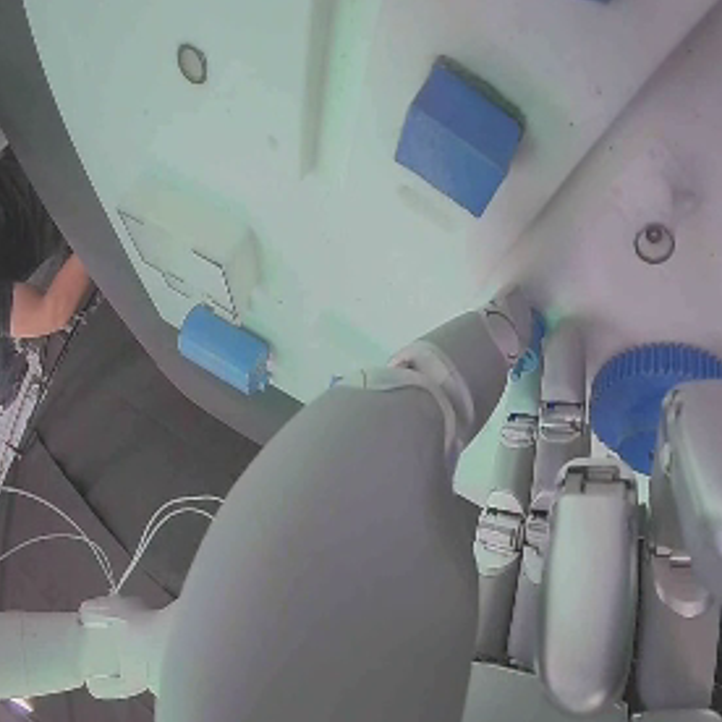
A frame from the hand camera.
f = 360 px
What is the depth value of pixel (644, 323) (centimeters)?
9.1 cm
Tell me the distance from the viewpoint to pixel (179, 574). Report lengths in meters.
0.996 m
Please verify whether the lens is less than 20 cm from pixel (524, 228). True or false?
true
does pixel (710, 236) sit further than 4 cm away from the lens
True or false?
true
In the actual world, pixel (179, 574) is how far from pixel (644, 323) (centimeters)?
125.5 cm
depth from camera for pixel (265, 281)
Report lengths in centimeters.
19.0 cm
